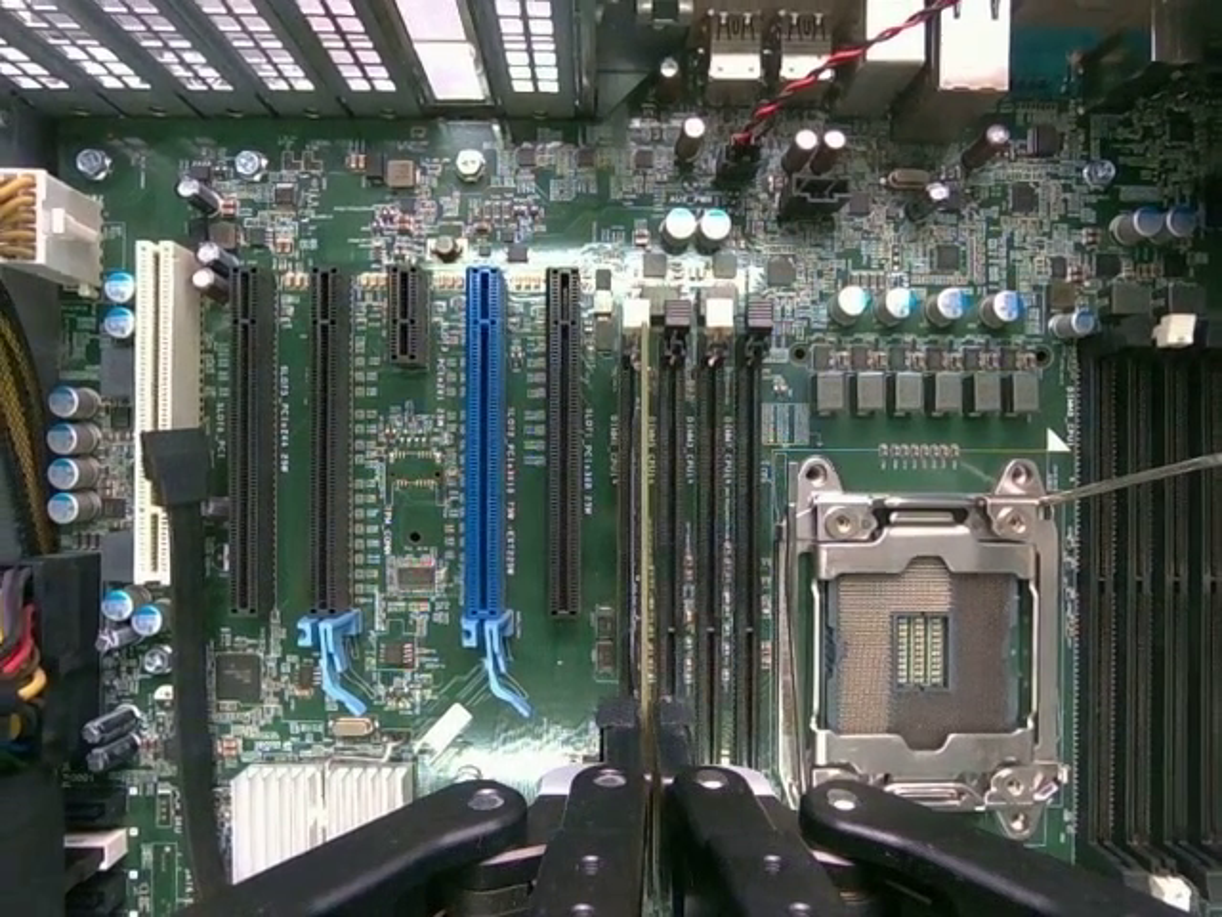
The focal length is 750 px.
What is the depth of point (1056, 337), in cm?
20.3
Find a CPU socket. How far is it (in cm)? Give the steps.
Position in the image: (927, 593)
Edges: (810, 651), (1058, 642)
Size in the image = sqrt((1058 - 810)^2 + (651 - 642)^2) = 248 px
Physical size: about 6.9 cm
Distance from the camera = focal length * physical size / size in the image = 750 * 6.9 / 248 = 20.9 cm
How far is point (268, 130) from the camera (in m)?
0.200
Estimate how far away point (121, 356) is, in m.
0.195
